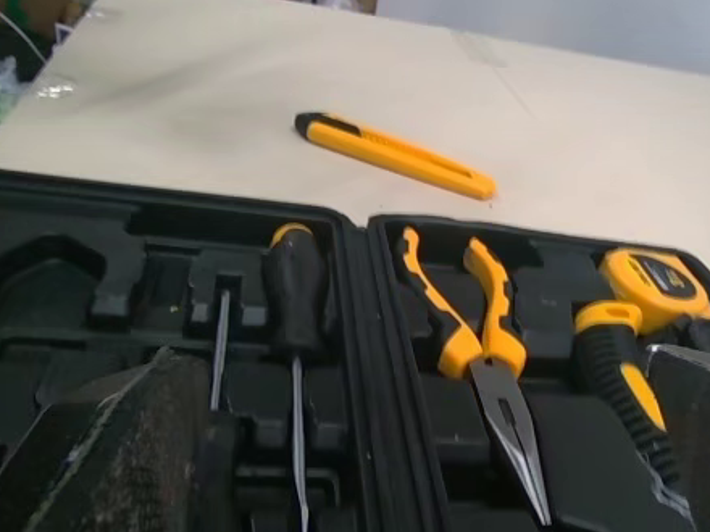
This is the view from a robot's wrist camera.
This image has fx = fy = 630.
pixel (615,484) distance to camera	7.8 in
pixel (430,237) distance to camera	12.5 in
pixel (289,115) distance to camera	18.7 in
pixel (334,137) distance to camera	17.1 in
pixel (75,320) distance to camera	9.6 in
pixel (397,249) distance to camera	11.6 in
